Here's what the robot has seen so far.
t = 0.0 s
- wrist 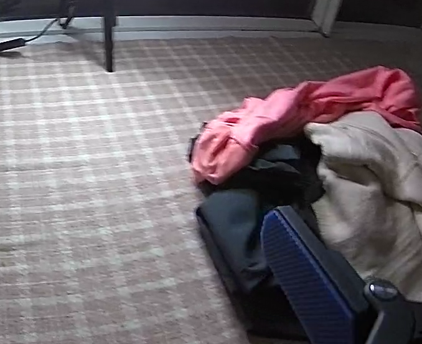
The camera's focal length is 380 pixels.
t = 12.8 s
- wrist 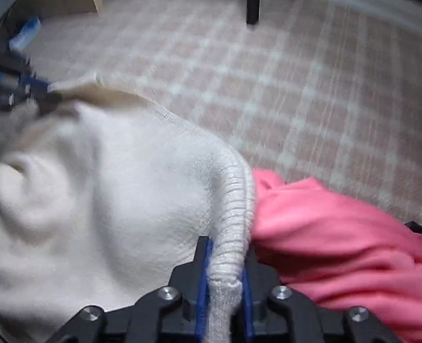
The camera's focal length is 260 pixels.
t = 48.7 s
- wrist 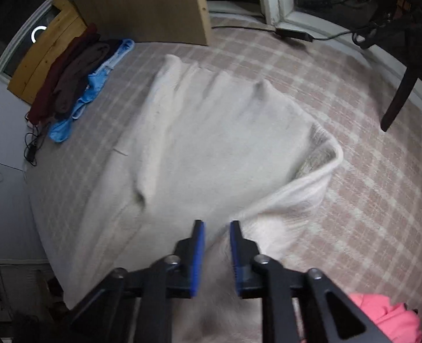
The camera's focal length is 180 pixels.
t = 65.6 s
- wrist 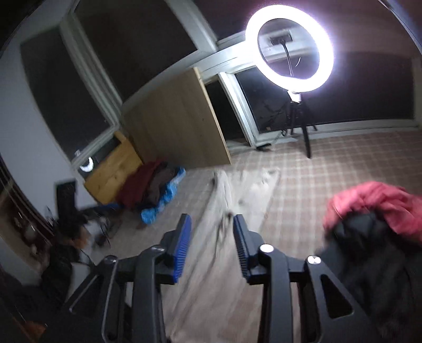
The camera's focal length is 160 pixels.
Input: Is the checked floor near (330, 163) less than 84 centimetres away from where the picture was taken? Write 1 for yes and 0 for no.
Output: 1
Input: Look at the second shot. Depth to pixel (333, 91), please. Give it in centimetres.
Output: Roughly 19.9 centimetres
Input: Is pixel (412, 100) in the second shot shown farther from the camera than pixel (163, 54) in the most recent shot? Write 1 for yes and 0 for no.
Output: 0
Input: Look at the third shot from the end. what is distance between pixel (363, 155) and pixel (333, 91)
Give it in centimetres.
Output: Roughly 6.5 centimetres
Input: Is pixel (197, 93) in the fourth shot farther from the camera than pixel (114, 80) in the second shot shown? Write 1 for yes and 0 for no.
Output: 1
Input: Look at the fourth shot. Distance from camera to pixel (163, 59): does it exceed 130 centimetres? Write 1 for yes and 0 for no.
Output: 0
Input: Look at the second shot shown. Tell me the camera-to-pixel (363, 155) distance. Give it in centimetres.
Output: Roughly 17.4 centimetres
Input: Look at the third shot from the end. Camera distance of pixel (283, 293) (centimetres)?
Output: Roughly 7.2 centimetres
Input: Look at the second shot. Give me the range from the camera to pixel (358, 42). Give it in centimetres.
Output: Roughly 21.5 centimetres
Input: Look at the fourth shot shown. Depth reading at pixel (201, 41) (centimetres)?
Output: Roughly 44.6 centimetres
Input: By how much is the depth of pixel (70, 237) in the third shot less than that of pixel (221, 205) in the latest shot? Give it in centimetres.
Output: 20.7 centimetres
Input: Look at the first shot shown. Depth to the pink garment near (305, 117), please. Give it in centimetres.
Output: Roughly 50.9 centimetres
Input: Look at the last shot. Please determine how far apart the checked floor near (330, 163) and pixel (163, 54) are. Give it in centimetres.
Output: Roughly 77.3 centimetres
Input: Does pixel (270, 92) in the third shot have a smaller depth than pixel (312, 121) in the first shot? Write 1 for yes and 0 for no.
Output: 1
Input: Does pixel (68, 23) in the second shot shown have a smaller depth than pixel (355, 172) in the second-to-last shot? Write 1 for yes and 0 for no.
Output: 0
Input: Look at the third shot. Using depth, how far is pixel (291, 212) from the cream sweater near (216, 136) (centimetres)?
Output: Roughly 11.9 centimetres
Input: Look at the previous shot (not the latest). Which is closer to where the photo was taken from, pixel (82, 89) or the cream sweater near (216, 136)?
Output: The cream sweater near (216, 136)
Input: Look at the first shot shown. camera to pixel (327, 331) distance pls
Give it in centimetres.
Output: Roughly 8.2 centimetres
